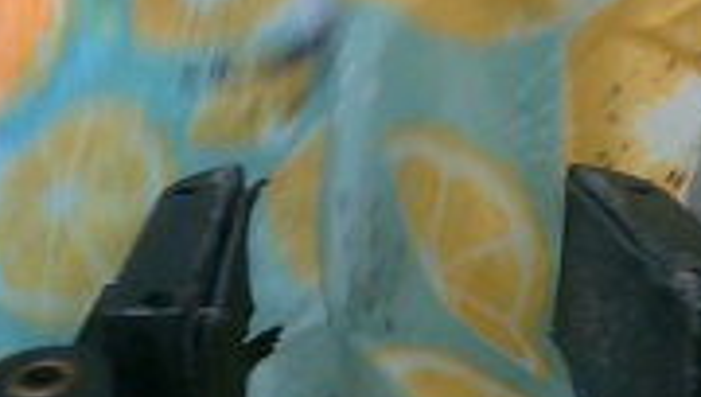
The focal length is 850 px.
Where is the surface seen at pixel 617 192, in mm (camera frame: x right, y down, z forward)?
(30, -1, 97)

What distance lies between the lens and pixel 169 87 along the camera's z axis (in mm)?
189

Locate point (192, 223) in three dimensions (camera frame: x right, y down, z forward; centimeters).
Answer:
(-1.7, 0.3, 9.2)

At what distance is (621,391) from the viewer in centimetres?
8.7

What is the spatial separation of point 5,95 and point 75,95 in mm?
20

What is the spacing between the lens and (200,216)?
94mm

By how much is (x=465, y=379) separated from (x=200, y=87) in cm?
11.0

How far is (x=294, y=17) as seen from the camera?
18.9 cm

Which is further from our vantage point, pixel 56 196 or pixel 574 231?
pixel 56 196

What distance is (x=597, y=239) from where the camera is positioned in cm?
9.3

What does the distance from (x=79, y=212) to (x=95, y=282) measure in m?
0.017

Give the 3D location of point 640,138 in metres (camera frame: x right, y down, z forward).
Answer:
(0.044, -0.009, 0.129)

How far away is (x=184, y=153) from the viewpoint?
0.593 ft

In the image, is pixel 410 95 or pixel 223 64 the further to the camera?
pixel 223 64

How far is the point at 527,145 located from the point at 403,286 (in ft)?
0.104

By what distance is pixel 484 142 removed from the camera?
119 mm

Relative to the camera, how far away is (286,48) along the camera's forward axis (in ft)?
0.608

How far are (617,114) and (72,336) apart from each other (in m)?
0.116

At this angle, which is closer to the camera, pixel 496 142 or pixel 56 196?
pixel 496 142

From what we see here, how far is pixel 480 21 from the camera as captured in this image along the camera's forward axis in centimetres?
12.9

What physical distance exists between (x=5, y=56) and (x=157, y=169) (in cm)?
5.8
